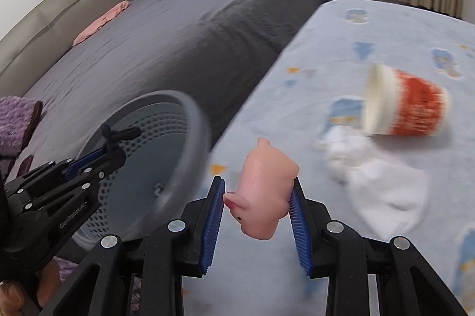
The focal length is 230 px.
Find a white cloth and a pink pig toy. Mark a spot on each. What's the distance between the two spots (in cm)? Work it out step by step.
White cloth: pixel (386, 191), depth ≈ 15.5 cm
Pink pig toy: pixel (258, 202), depth ≈ 10.2 cm
Difference across the image ≈ 10.6 cm
Depth difference = 15.5 − 10.2 = 5.3 cm
Straight-line distance = √(difference across the image² + depth difference²) = √(10.6² + 5.3²) = 11.9 cm
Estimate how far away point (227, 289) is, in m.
0.152
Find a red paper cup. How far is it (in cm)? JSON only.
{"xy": [403, 103], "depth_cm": 16.0}
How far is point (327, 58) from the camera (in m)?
0.311
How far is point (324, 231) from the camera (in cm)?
7.4
